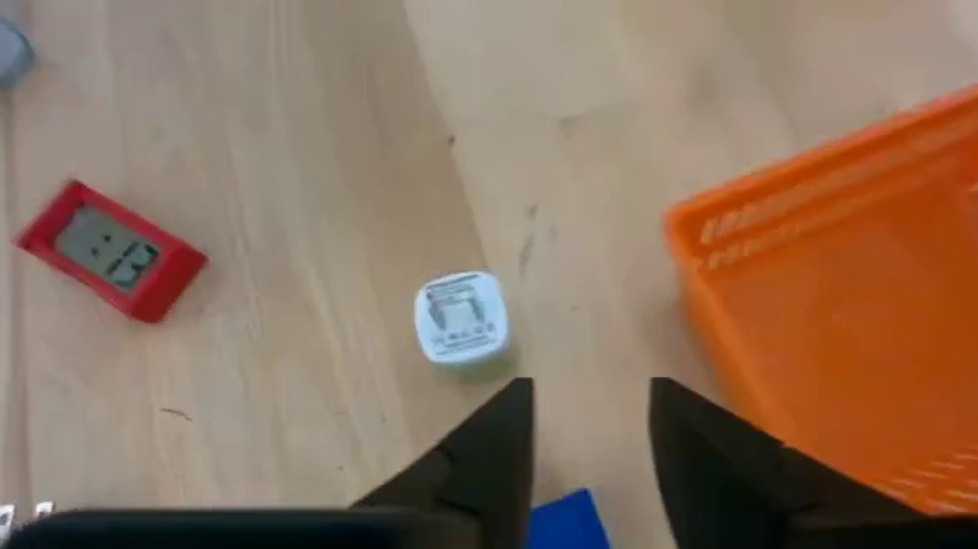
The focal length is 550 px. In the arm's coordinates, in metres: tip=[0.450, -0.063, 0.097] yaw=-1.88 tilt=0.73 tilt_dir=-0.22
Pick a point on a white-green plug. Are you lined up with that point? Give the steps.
White-green plug: pixel (460, 317)
Going straight down, the gripper lands at: (583, 449)
Gap right in the image: about -0.039 m
Gap up in the image: about 0.038 m
Image right, in the arm's axes = (cos(yaw), sin(yaw)) = (cos(-1.88), sin(-1.88)) = (-0.304, -0.953)
Image up, in the arm's axes = (-sin(yaw), cos(yaw)) = (0.953, -0.304)
Move = gap right * image right + gap up * image up = -0.039 * (-0.304, -0.953) + 0.038 * (0.953, -0.304) = (0.048, 0.026) m
New position = tip + move = (0.450, -0.063) + (0.048, 0.026) = (0.498, -0.037) m
Distance to move = sqrt(0.048^2 + 0.026^2) = 0.055 m
Lined up (within 0.02 m)? 0.055 >= 0.02, so no
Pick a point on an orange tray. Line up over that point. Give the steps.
Orange tray: pixel (872, 320)
Going straight down, the gripper lands at: (583, 449)
Gap right in the image: about 0.109 m
Gap up in the image: about 0.045 m
Image right, in the arm's axes = (cos(yaw), sin(yaw)) = (cos(-1.88), sin(-1.88)) = (-0.304, -0.953)
Image up, in the arm's axes = (-sin(yaw), cos(yaw)) = (0.953, -0.304)
Move = gap right * image right + gap up * image up = 0.109 * (-0.304, -0.953) + 0.045 * (0.953, -0.304) = (0.010, -0.118) m
New position = tip + move = (0.450, -0.063) + (0.010, -0.118) = (0.460, -0.181) m
Distance to move = sqrt(0.010^2 + (-0.118)^2) = 0.118 m
Lined up before the move (within 0.02 m)? 0.118 >= 0.02, so no
